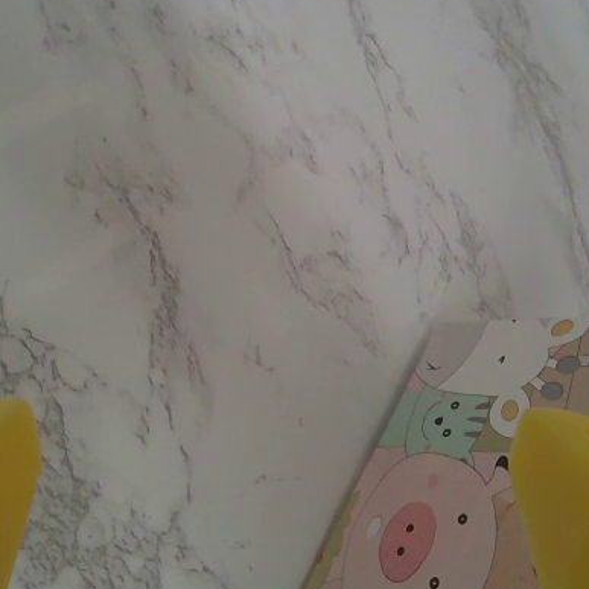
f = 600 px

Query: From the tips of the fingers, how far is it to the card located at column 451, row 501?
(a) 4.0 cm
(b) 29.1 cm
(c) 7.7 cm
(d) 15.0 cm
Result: d
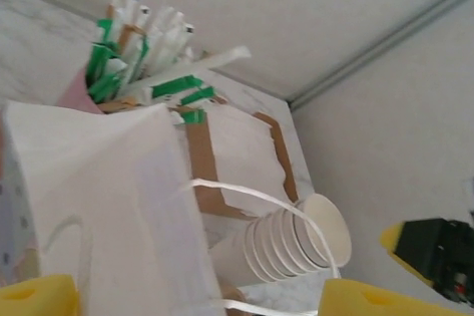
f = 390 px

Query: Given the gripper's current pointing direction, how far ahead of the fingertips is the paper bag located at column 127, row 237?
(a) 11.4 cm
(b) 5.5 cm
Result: a
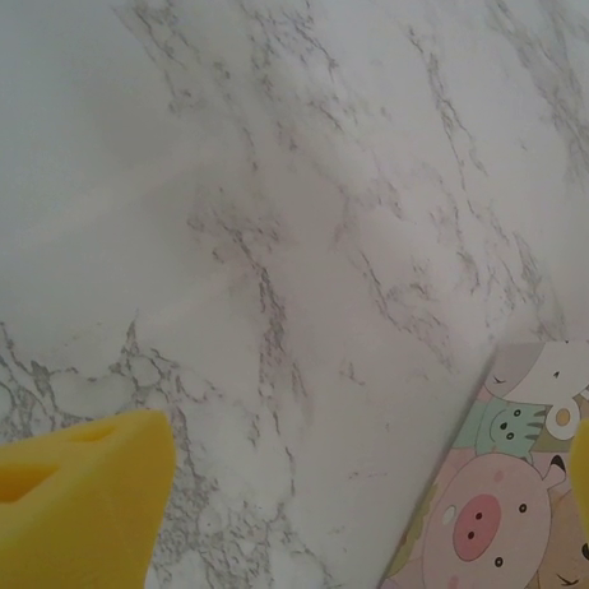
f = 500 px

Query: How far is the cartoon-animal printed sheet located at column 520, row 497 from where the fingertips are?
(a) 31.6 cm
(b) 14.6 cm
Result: b
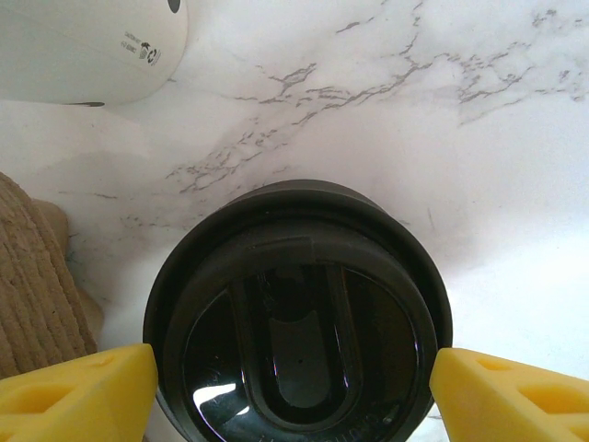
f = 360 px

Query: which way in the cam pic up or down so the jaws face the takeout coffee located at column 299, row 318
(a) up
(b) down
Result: a
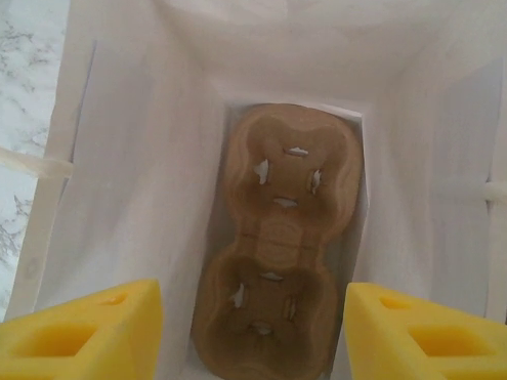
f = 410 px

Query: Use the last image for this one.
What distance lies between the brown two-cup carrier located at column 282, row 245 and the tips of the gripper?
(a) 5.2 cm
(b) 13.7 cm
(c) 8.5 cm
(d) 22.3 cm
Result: d
